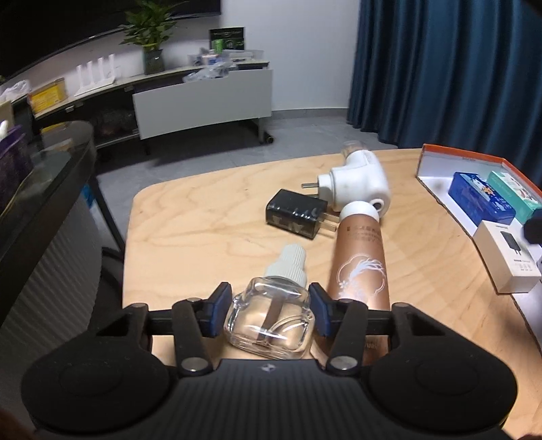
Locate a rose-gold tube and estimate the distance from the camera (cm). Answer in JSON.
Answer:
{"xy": [360, 264], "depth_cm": 15.5}

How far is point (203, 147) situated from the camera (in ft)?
4.235

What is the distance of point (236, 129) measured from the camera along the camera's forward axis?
4.905 feet

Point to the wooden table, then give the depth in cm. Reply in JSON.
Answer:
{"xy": [210, 233], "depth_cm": 22.4}

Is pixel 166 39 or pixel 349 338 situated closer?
pixel 349 338

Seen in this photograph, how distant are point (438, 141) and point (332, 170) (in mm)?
1330

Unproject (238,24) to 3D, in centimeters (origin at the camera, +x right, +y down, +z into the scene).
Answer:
(-19.1, -116.9, 116.5)

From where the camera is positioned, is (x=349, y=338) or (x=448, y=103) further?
(x=448, y=103)

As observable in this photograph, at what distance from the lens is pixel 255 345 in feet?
0.389

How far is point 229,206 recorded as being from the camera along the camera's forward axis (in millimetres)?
253

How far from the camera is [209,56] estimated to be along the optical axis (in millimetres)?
1039

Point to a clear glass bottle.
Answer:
(269,320)

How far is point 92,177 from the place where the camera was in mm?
469

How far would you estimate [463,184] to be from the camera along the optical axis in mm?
245

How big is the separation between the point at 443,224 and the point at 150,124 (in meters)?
1.083

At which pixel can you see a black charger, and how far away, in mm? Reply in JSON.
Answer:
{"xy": [296, 213], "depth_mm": 212}

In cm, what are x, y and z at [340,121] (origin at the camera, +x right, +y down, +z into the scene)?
(51.6, -74.3, 174.9)

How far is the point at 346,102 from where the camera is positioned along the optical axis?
5.756 feet

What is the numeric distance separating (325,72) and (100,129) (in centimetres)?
145.9

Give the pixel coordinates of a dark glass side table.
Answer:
(44,168)

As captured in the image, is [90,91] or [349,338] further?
[90,91]

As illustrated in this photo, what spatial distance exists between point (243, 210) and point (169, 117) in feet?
3.063
